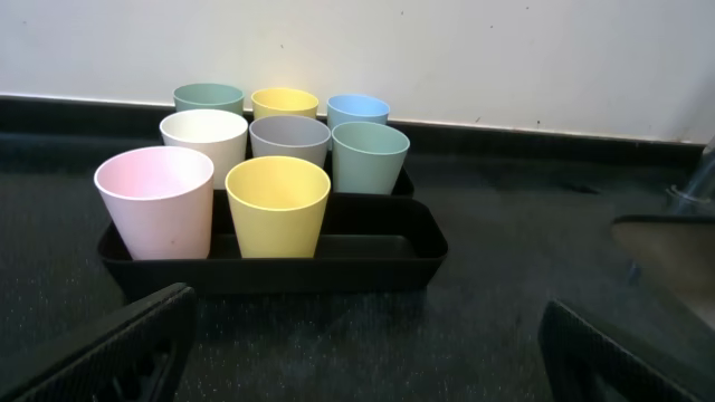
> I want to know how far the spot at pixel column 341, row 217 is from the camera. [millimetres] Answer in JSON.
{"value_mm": 345}
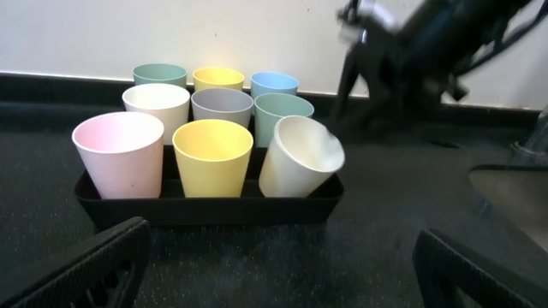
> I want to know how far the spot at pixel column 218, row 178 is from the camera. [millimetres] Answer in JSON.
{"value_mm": 247}
